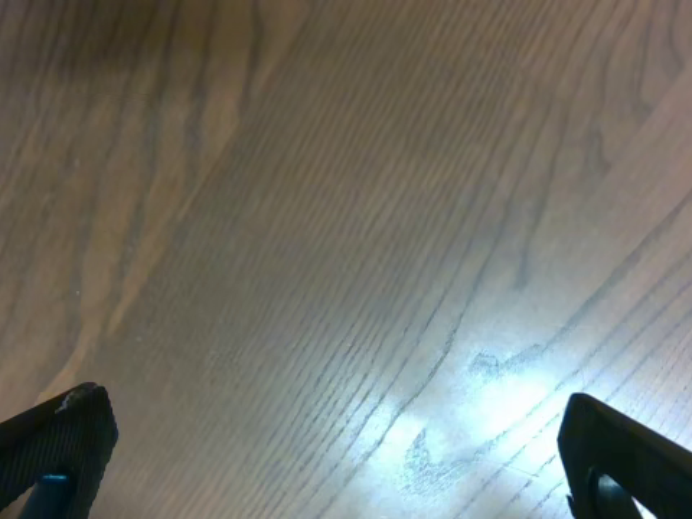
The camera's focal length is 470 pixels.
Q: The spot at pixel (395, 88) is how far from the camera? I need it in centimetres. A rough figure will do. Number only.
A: 24
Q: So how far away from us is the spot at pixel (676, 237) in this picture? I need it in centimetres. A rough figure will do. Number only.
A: 26
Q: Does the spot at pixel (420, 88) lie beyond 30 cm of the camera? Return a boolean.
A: false
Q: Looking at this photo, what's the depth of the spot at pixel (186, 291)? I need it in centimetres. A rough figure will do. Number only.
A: 25
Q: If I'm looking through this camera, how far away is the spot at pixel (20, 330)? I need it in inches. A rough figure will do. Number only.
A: 10
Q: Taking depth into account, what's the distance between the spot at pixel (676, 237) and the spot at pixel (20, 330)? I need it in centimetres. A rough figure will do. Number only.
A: 36
